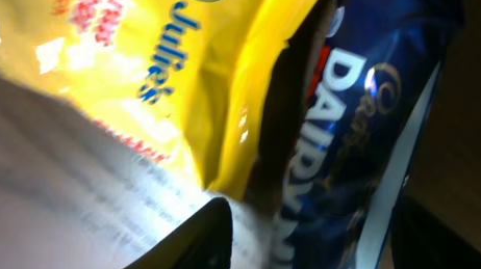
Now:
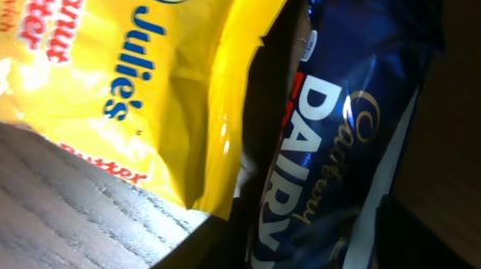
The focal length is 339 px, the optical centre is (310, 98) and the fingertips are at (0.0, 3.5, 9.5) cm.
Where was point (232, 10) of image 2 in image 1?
[261, 11]
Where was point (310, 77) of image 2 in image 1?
[336, 51]
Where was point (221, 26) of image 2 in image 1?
[249, 25]
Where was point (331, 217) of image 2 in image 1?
[351, 185]
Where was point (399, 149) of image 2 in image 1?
[419, 121]
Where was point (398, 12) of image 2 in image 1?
out of view
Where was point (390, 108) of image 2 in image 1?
[411, 81]
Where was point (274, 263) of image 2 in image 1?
[297, 223]
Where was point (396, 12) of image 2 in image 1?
out of view
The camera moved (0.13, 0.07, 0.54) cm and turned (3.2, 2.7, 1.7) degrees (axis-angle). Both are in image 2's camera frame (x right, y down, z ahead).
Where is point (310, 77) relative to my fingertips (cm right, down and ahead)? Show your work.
Same point in image 1: (336, 51)
Lens distortion: small
Without the rotation = (336, 51) rotated by (-3.2, -2.7, -1.7) degrees = (319, 70)
Shift in x = 319 - 310 = 9 px, too small to triangulate
Depth by eye ≈ 7.5 cm
Right of the camera = (x - centre x) * depth / focal length = (310 - 310) * 7.5 / 339 = 0.0 cm
Down from the camera = (y - centre y) * depth / focal length = (77 - 98) * 7.5 / 339 = -0.5 cm
From the fingertips = (right, down, depth) - fingertips = (0.0, -0.5, 7.5) - (0.0, 3.5, 9.5) = (0.0, -4.0, -2.0) cm
Between the fingers? no
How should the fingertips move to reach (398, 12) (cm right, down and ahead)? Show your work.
Same point in image 1: out of view, so can't triangulate
Depth by eye ≈ 7.5 cm
Right of the camera = (x - centre x) * depth / focal length = (398 - 310) * 7.5 / 339 = 1.9 cm
Down from the camera = (y - centre y) * depth / focal length = (12 - 98) * 7.5 / 339 = -1.9 cm
From the fingertips = (right, down, depth) - fingertips = (1.9, -1.9, 7.5) - (0.0, 3.5, 9.5) = (1.9, -5.4, -2.0) cm
Between the fingers? no
